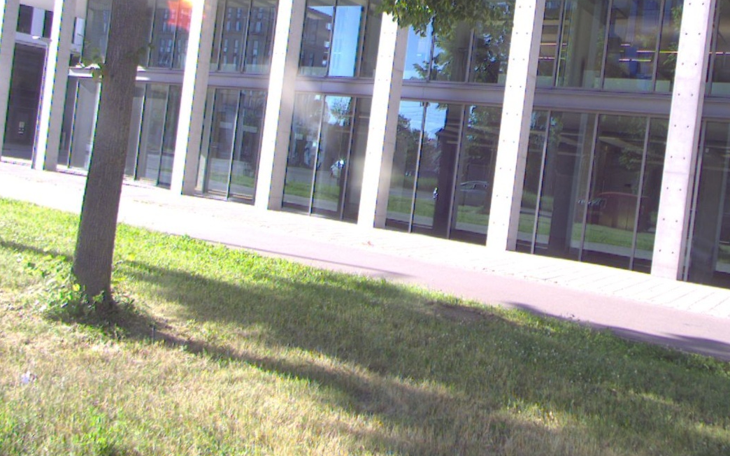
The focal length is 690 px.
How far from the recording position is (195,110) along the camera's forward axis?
21989 millimetres

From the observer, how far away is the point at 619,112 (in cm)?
1544

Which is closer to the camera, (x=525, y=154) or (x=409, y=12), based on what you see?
(x=409, y=12)

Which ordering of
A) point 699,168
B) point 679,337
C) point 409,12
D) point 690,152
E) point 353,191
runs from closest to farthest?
point 409,12 → point 679,337 → point 690,152 → point 699,168 → point 353,191

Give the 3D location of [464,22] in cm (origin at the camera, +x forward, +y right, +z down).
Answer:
(584, 86, -172)

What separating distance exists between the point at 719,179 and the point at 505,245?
5532 mm

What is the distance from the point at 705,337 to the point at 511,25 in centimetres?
479

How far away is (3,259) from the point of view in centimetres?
788

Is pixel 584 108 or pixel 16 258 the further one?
pixel 584 108

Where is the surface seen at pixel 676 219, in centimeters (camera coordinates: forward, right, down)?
(1289, 610, -13)

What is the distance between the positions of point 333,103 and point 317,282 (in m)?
12.7

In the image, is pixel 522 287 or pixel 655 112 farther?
pixel 655 112

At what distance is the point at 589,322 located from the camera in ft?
24.4

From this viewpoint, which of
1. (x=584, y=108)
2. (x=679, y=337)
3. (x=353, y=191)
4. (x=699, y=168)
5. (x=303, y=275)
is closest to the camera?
(x=679, y=337)

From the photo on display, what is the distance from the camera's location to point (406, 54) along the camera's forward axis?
1755 centimetres

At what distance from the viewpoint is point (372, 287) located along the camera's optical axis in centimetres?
916

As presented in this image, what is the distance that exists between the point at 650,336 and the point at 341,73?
15091 millimetres

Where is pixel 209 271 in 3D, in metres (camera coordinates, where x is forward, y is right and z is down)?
(8.68, -1.84, 0.49)

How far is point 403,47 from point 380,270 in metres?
8.06

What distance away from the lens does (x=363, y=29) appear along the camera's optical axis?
2025 centimetres

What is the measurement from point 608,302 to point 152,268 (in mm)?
6244

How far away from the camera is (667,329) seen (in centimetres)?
844

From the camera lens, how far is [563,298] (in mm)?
10006
